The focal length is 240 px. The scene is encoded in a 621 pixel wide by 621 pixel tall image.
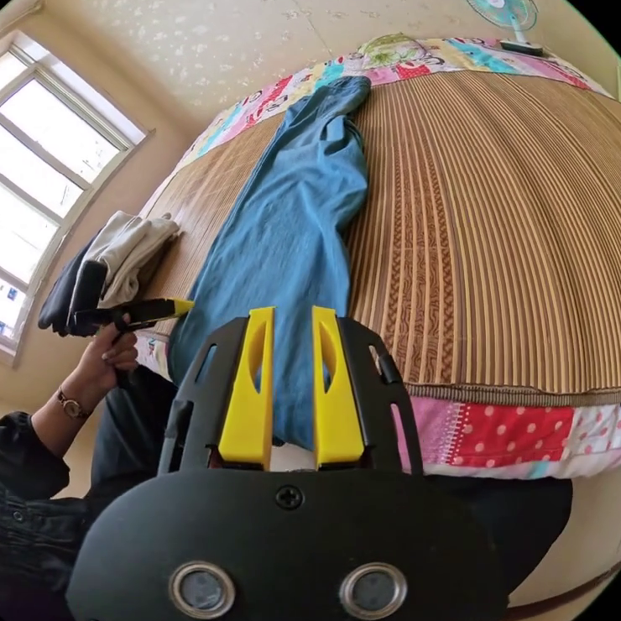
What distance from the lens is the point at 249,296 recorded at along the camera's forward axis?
0.297m

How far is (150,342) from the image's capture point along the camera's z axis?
0.375 metres

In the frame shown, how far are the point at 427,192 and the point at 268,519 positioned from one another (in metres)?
0.332

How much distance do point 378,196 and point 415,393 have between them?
0.246 meters

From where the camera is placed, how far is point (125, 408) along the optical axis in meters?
0.349

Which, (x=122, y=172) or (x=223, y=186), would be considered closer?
(x=223, y=186)

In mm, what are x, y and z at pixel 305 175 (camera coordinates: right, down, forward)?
(-4, -236, 376)

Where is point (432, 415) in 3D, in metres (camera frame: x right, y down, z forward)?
(0.100, 0.083, 0.166)

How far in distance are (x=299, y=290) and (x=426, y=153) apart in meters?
0.288

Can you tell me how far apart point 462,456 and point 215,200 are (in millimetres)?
639

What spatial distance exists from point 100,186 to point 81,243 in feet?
1.276

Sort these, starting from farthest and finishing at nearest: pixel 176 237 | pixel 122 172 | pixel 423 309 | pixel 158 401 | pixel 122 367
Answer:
pixel 122 172 > pixel 176 237 > pixel 158 401 > pixel 122 367 > pixel 423 309

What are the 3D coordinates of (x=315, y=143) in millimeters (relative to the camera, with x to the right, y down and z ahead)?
(16, -304, 371)

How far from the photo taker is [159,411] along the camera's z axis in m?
0.377

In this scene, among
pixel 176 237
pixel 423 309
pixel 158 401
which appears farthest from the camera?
pixel 176 237

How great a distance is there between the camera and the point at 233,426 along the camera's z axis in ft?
0.207

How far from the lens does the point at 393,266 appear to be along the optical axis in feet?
0.774

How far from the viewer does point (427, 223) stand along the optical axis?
0.240 metres

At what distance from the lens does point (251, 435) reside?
0.202 ft

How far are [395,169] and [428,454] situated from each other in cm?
35.1

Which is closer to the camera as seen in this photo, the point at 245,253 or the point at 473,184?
the point at 473,184

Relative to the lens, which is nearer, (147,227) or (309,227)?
(309,227)

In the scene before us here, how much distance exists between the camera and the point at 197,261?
414mm
